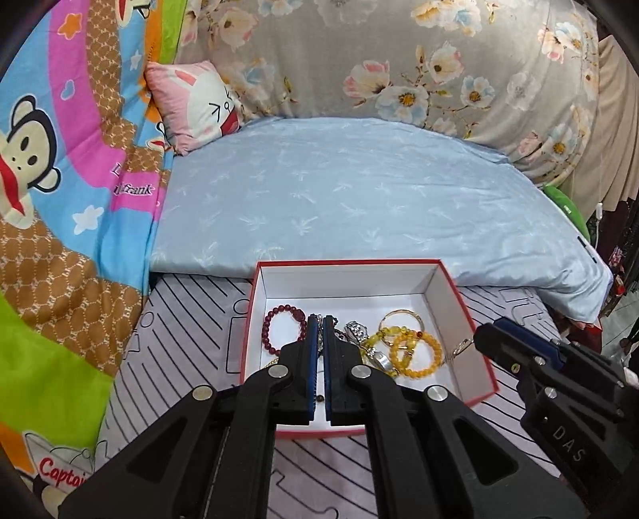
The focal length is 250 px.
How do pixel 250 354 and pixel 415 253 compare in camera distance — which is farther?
pixel 415 253

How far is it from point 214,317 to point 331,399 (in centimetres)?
25.5

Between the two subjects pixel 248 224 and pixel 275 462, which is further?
pixel 248 224

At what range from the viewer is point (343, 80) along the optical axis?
75.4 cm

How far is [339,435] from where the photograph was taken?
0.175 metres

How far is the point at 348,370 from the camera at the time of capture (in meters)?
0.079

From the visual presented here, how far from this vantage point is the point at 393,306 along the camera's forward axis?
1.019ft

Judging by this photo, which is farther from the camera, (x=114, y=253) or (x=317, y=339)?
(x=114, y=253)

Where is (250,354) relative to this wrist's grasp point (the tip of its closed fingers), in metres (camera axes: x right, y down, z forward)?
(-0.063, 0.052, 0.075)

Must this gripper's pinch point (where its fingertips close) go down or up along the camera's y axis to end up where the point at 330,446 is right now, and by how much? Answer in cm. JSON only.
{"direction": "down", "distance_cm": 14.1}

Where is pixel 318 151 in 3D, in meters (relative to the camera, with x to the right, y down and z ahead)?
(-0.002, -0.297, 0.633)

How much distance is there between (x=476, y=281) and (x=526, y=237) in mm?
258

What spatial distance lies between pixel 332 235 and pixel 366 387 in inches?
11.80

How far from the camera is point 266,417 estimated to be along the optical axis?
0.057 meters

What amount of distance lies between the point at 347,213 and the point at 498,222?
0.354 metres

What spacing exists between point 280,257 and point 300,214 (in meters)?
0.105

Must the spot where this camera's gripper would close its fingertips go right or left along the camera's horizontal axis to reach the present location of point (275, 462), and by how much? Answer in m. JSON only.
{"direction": "left", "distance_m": 0.040}

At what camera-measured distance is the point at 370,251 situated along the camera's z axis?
0.340 metres

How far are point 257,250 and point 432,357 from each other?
10.36 inches

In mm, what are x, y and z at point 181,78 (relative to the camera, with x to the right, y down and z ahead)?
(-423, -552, 509)

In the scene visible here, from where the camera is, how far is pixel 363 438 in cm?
18.7

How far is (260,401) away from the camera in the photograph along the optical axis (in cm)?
6.2

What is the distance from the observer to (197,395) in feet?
0.205

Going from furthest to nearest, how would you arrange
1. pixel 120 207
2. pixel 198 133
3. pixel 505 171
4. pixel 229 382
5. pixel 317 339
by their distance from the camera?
pixel 505 171 > pixel 198 133 > pixel 120 207 > pixel 229 382 > pixel 317 339

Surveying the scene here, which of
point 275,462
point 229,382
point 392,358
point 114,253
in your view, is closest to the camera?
point 275,462

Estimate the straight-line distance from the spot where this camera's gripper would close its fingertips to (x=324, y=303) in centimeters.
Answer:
18.1

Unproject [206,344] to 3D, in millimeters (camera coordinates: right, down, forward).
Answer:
(-133, 100, 253)
